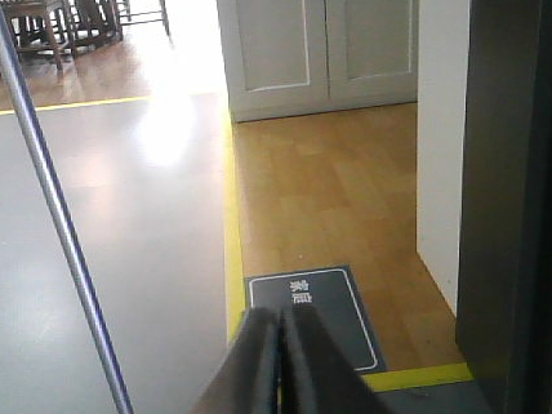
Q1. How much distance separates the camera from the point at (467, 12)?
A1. 3.9 ft, roughly.

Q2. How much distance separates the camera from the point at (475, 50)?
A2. 3.5 ft, roughly.

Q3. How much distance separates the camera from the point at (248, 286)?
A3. 5.7 ft, roughly.

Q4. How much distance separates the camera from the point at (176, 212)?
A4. 6.9 ft, roughly.

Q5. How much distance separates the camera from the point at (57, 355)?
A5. 5.0 ft, roughly.

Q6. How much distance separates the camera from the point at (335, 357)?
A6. 0.3 ft, roughly.

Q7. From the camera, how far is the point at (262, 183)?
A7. The camera is 7.4 ft from the point at (262, 183).

